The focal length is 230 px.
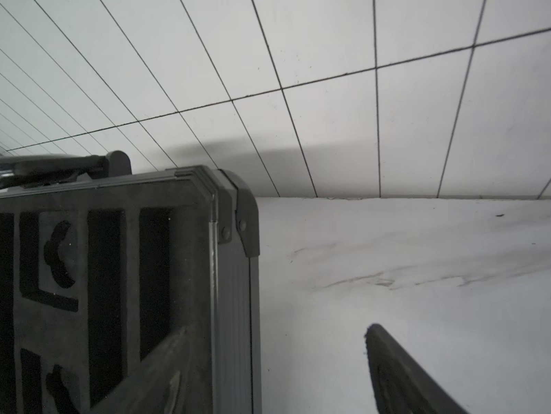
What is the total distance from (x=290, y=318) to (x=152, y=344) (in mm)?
135

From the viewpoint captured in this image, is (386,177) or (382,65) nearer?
(382,65)

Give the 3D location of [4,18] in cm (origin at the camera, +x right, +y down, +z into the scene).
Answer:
(-29.2, -19.0, 25.1)

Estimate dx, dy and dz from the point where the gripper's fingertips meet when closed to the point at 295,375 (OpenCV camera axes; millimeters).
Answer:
(15, 85, 104)

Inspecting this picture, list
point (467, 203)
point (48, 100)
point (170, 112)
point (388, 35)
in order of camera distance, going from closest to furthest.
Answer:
point (388, 35), point (467, 203), point (170, 112), point (48, 100)

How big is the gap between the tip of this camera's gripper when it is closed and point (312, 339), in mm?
136

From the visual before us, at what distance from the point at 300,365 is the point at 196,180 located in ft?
0.59

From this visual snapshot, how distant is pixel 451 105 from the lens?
0.17 metres

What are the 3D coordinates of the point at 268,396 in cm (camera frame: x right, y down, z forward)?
(-0.6, 15.0, 19.8)

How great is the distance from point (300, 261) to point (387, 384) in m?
0.18

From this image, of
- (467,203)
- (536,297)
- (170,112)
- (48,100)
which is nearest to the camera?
(536,297)

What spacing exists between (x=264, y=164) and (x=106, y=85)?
207mm

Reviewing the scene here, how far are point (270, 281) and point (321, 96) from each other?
0.607 ft

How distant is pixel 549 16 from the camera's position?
12.3cm

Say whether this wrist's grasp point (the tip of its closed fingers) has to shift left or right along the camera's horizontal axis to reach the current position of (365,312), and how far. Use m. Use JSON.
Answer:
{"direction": "right", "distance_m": 0.079}

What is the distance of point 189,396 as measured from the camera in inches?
4.12

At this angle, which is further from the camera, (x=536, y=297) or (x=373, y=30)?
(x=536, y=297)

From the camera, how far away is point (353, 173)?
0.812 feet

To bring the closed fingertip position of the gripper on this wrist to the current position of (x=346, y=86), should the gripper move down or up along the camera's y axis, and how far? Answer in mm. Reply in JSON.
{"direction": "up", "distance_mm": 141}

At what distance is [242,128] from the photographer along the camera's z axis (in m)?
0.25

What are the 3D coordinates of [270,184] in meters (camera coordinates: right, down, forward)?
(-0.007, -0.028, 0.305)

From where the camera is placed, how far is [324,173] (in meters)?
0.26

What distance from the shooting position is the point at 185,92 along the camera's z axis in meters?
0.24

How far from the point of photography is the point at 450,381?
0.16 m

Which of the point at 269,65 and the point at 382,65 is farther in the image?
the point at 269,65

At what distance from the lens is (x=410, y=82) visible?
0.553 ft

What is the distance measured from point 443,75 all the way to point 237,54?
0.517 ft
